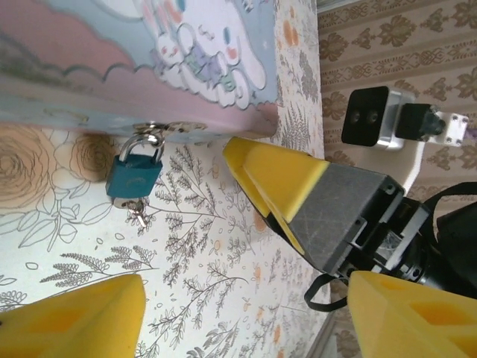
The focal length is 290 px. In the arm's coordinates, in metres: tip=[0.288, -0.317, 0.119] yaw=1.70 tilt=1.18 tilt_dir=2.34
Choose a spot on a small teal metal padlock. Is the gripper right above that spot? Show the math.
Small teal metal padlock: pixel (135, 174)
Going straight down, the gripper lands at: (60, 264)
Offset right in the image ≈ 0.018 m
Offset up in the image ≈ 0.045 m
Image right, in the arm's axes = (cos(yaw), sin(yaw)) = (cos(1.70), sin(1.70)) = (-0.129, 0.992)
Image up, in the arm's axes = (-sin(yaw), cos(yaw)) = (-0.992, -0.129)
Move = offset right · image right + offset up · image up = 0.018 · (-0.129, 0.992) + 0.045 · (-0.992, -0.129) = (-0.047, 0.012) m
New position = tip + move = (0.288, -0.317) + (-0.047, 0.012) = (0.241, -0.305) m
Length of the move = √((-0.047)² + 0.012²) = 0.049 m
Lined up (within 0.02 m)? 0.049 ≥ 0.02, so no
